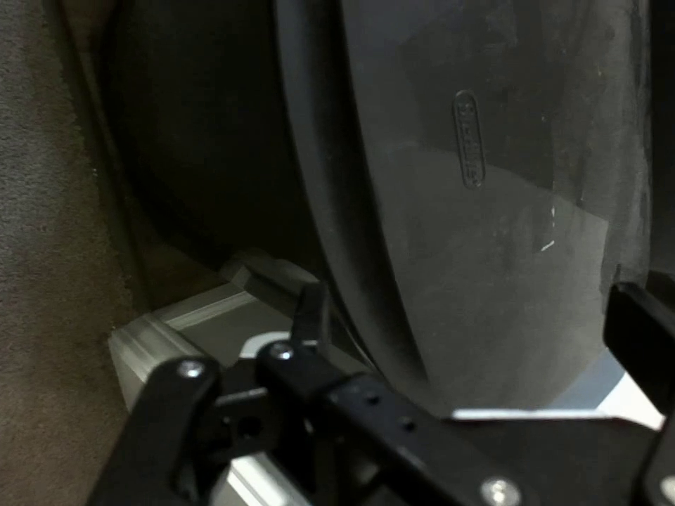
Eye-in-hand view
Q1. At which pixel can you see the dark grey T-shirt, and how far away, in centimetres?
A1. no dark grey T-shirt visible

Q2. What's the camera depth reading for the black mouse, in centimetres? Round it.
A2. not visible

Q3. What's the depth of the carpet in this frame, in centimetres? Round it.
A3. 64 cm

